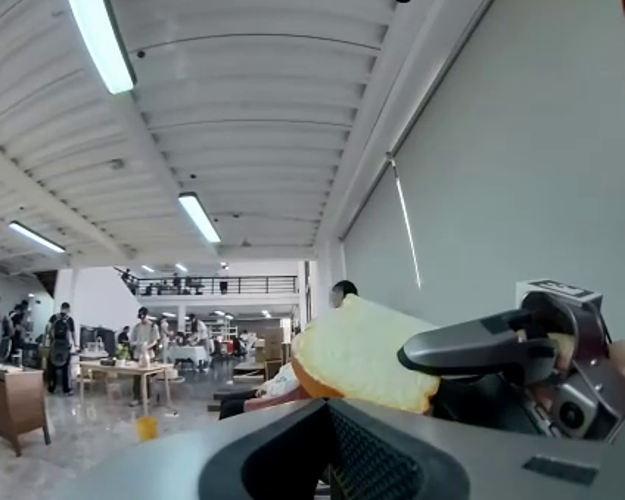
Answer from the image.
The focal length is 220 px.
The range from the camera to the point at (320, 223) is three hundred sixty-two centimetres.
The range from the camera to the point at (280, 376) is one hundred eighty-nine centimetres.
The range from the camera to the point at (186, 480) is five centimetres.
